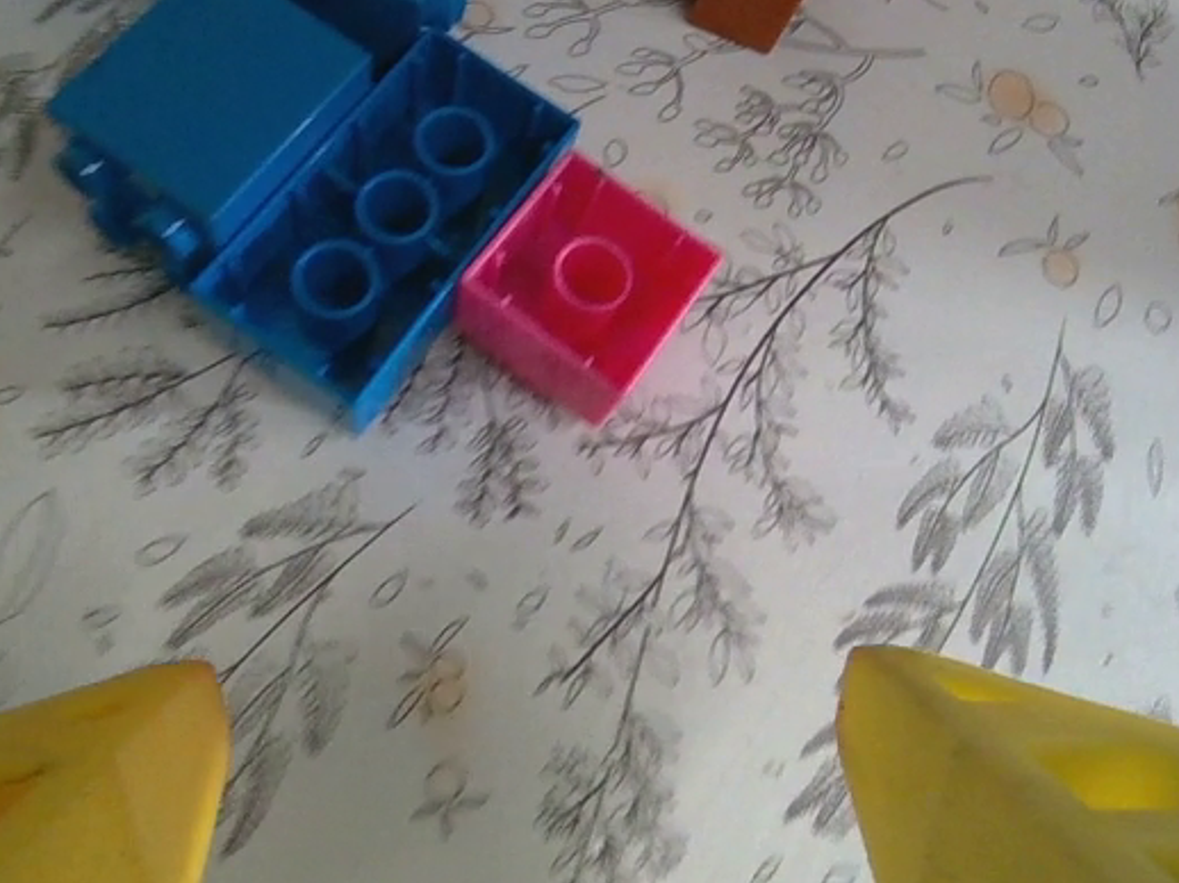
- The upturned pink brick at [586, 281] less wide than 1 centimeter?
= Nope
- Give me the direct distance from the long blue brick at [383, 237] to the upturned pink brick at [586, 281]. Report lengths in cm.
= 3.4
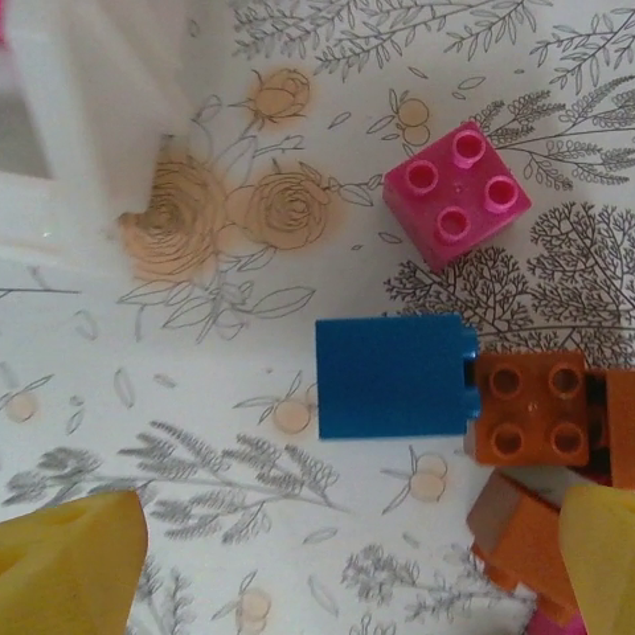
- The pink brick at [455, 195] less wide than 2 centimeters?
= Nope
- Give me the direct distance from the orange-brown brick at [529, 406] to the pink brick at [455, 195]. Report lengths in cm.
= 6.4
